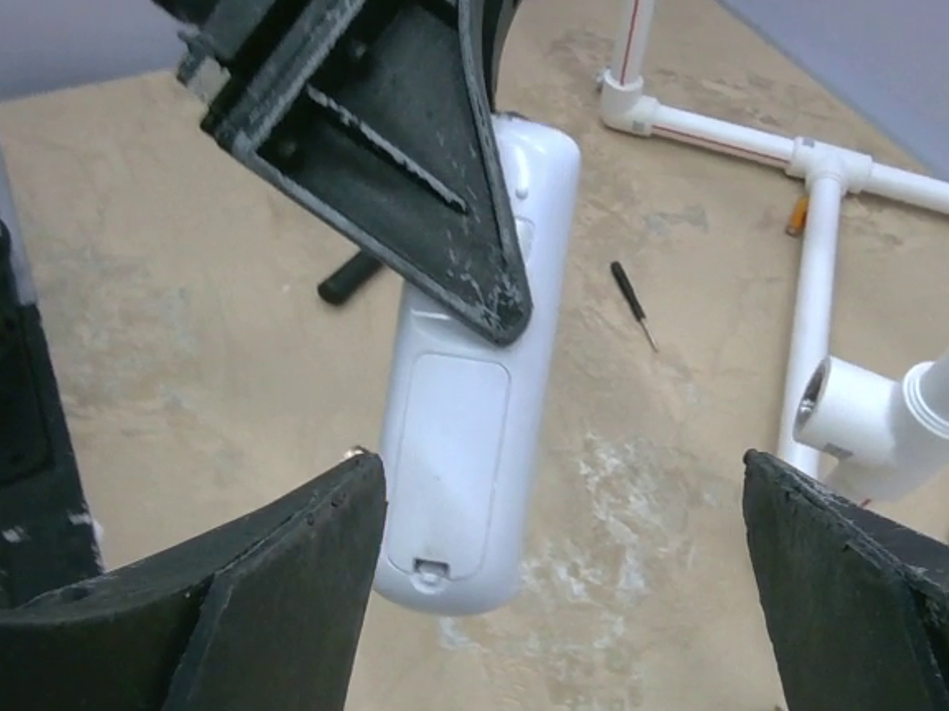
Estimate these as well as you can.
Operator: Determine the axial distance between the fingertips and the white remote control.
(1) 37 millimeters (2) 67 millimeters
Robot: 1
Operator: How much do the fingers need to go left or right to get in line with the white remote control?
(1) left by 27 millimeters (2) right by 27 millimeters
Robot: 1
